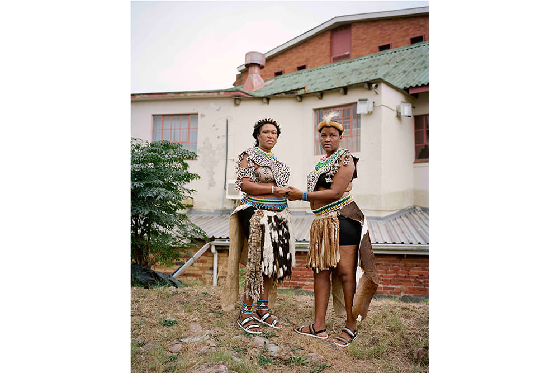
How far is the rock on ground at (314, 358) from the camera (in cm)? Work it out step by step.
Endpoints: (304, 357), (324, 357)
True span ≈ 14.1 cm
Apparent span = 324 − 304 = 20 px
Focal length ≈ 390 px
Depth = focal length × true span ÷ apparent span = 390 × 14.1 ÷ 20 = 274.9 cm
